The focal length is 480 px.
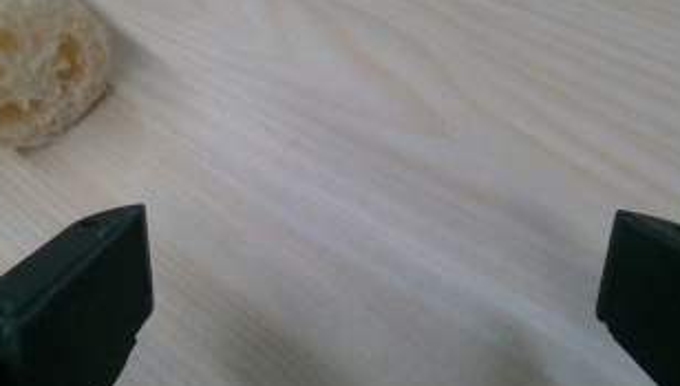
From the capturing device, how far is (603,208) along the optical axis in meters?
0.133

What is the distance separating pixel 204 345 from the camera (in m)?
0.116

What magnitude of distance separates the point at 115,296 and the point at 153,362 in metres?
0.050

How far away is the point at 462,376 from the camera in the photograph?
0.369 feet

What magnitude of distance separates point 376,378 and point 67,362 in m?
0.070

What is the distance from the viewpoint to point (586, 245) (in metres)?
0.128

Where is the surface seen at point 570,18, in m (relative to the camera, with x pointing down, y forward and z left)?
(-0.060, 0.167, -0.080)

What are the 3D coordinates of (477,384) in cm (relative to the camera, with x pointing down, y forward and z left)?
(4.4, 11.2, -3.2)

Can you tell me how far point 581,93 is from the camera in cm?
15.1

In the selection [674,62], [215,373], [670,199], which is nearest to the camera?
[215,373]

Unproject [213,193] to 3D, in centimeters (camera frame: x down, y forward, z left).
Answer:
(0.0, 13.5, 3.6)

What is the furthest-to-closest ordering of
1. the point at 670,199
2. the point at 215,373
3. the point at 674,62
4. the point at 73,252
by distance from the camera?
the point at 674,62, the point at 670,199, the point at 215,373, the point at 73,252

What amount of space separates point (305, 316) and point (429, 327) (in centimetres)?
3.0

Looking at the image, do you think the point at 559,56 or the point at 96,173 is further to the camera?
the point at 559,56

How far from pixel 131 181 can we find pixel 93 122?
27 mm

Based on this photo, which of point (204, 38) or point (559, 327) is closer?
point (559, 327)

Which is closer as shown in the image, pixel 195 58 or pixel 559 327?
pixel 559 327

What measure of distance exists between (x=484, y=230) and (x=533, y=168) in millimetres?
25

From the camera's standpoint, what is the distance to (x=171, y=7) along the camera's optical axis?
0.557ft

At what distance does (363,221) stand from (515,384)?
0.053 meters

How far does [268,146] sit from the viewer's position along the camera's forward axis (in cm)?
14.2

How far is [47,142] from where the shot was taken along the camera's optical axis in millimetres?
142

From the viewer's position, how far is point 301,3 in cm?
17.0
